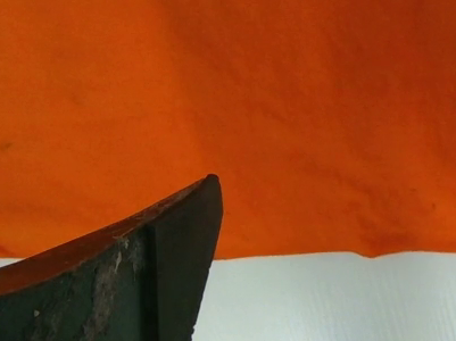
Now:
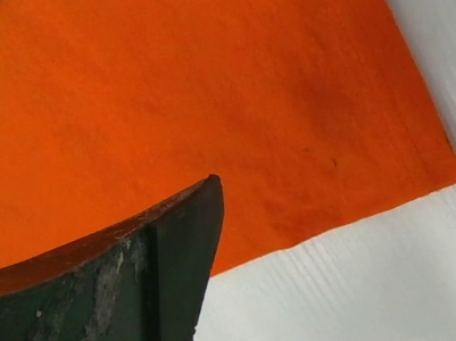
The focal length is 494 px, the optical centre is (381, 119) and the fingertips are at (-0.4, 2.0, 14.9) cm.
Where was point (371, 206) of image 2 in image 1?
[451, 246]
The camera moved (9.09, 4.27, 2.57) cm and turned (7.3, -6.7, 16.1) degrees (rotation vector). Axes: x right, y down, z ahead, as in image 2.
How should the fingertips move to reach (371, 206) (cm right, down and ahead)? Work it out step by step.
Same point in image 1: (451, 246)
Lens distortion: small
Corrected for the turn = (451, 246) rotated by (-7.3, 6.7, -16.1) degrees = (559, 285)
Shift in x = 559 - 371 = 188 px
Pixels from centre = 559 - 381 = 178 px
Depth = (focal length × move right - pixels from centre × move ahead) / shift = (494 × 9.09 - 178 × 2.57) / 188 = (4490.46 - 457.46) / 188 = 4033 / 188 = 21.5 cm
Right of the camera = (x - centre x) × depth / focal length = (371 - 381) × 21.5 / 494 = -0.4 cm
Down from the camera = (y - centre y) × depth / focal length = (206 - 119) × 21.5 / 494 = 3.8 cm
Offset = (right, down, depth) - fingertips = (-0.4, 3.8, 21.5) - (-0.4, 2.0, 14.9) = (0.0, 1.8, 6.6) cm
Would the fingertips close on that exact spot? no
